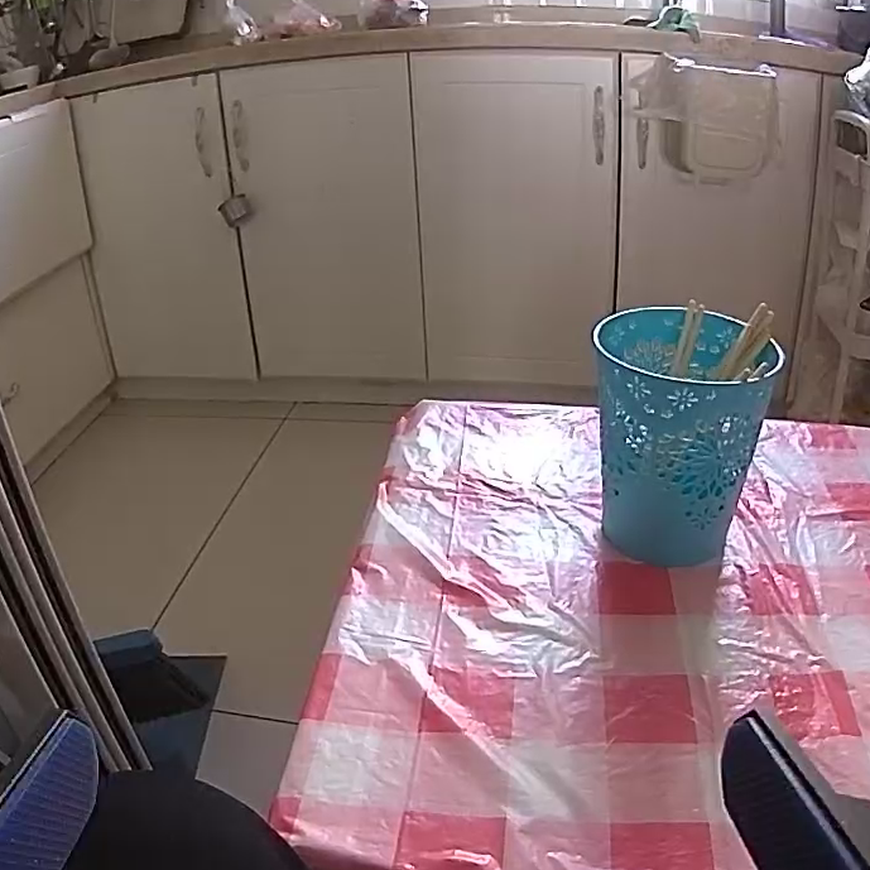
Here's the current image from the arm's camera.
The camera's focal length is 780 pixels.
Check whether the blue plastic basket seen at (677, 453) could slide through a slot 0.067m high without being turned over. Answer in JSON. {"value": false}
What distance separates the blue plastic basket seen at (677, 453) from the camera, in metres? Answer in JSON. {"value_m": 0.493}
